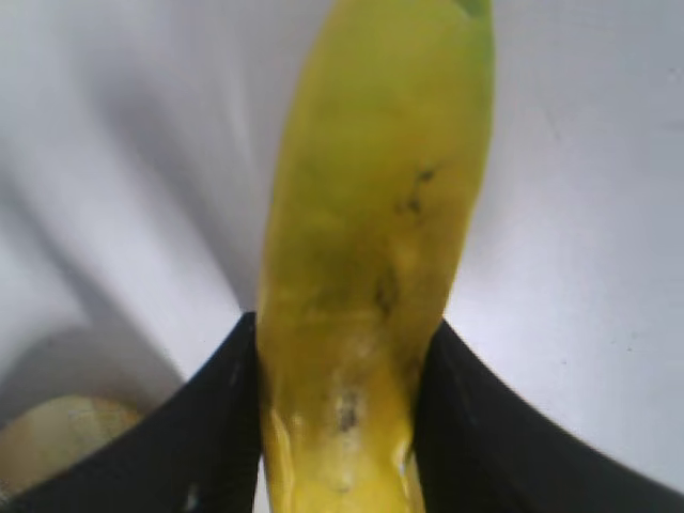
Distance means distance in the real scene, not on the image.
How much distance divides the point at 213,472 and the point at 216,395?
0.054 ft

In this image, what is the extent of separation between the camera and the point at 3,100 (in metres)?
0.11

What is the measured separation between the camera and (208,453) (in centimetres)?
6.8

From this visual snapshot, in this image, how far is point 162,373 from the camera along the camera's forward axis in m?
0.15

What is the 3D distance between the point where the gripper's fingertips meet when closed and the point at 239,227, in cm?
3.7

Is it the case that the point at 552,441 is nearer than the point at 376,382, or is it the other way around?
the point at 552,441

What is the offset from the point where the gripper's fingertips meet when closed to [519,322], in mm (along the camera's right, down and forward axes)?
(46, -4, 13)

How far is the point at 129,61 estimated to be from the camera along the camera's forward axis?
10.7 cm

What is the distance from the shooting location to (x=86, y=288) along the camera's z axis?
13.6cm

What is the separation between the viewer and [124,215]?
12.5 cm

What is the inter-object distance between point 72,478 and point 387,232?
0.183 ft

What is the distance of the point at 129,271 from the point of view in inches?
5.23

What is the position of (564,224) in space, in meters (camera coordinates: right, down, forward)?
(0.050, -0.003, 0.120)

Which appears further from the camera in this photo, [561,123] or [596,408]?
[596,408]

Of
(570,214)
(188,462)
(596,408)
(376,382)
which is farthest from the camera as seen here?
(596,408)

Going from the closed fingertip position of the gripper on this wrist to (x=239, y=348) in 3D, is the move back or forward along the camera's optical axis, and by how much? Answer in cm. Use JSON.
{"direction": "back", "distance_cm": 2.3}

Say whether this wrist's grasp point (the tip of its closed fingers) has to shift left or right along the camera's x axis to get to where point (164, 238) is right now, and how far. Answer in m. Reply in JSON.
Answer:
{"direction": "left", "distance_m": 0.043}

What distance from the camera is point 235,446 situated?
0.275 ft

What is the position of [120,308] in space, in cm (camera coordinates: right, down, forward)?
(-5.9, 1.9, 13.9)

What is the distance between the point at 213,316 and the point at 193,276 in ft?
0.04

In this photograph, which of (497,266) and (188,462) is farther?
(497,266)

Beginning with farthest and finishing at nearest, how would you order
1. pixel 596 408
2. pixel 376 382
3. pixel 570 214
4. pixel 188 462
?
1. pixel 596 408
2. pixel 570 214
3. pixel 376 382
4. pixel 188 462

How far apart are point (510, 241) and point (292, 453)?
67mm

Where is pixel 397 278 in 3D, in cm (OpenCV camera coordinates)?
(0.9, 0.7, 9.1)

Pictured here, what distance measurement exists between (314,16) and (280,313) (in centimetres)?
5.7

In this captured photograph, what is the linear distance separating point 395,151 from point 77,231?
0.09 meters

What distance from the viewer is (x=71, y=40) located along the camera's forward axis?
10.6 cm
